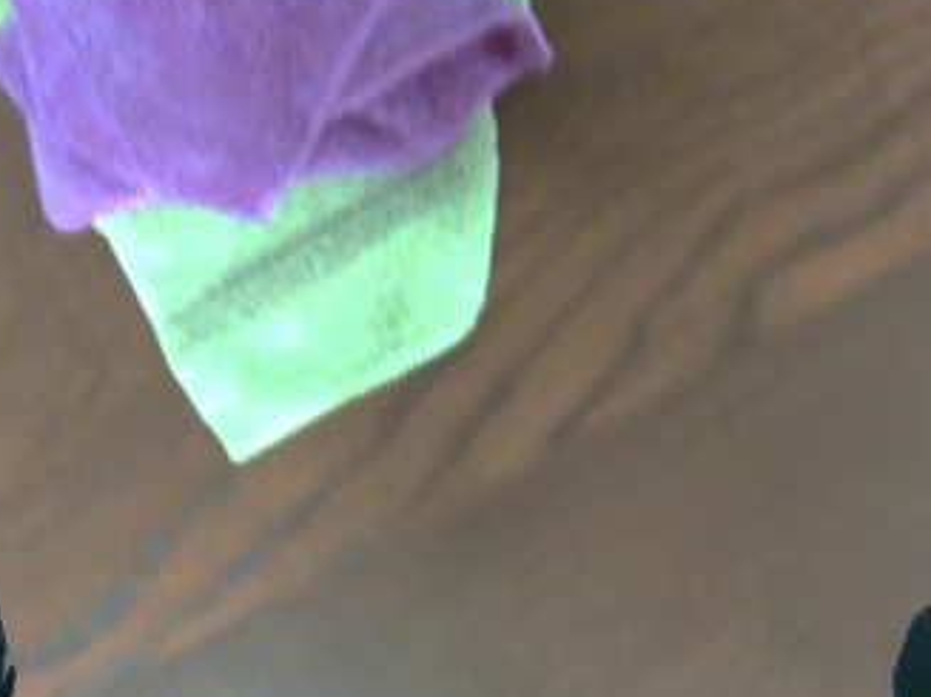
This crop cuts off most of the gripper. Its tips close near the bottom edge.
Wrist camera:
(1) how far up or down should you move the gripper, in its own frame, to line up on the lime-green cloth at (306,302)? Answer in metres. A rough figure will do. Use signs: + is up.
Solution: -0.04
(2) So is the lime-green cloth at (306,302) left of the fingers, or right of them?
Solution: left
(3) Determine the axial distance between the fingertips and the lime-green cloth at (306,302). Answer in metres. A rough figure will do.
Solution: 0.20
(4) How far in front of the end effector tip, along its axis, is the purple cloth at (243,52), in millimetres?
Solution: 215
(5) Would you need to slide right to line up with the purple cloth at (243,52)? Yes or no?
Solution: No.
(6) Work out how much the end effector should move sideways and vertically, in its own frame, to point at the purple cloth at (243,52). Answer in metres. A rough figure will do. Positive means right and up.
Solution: (-0.06, 0.03)
